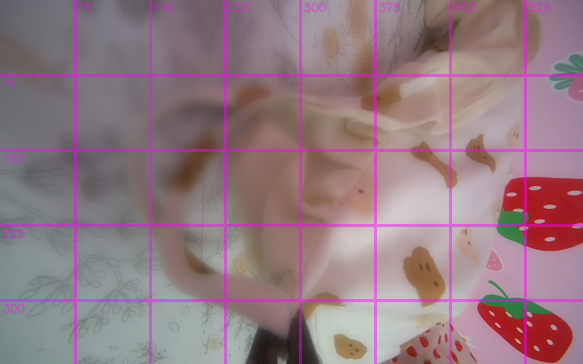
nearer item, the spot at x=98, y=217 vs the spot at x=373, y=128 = The spot at x=98, y=217.
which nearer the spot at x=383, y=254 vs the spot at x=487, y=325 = The spot at x=383, y=254.
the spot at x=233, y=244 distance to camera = 5.8 in.
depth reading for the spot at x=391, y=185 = 4.7 in.
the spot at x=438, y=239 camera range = 5.8 in.
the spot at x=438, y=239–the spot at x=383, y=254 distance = 2.3 in.
